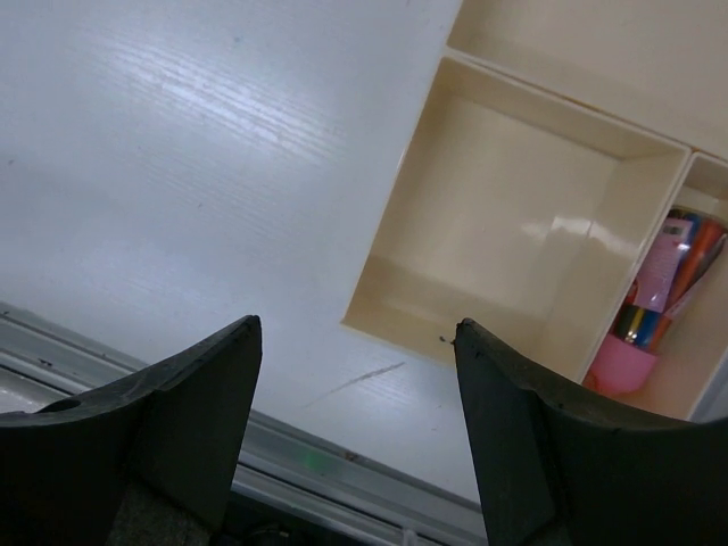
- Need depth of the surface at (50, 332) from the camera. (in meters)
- about 0.353 m
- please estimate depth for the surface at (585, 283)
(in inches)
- about 11.8 in
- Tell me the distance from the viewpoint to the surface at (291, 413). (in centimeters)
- about 35.7 cm
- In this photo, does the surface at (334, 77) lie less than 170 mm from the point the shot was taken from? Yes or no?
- no
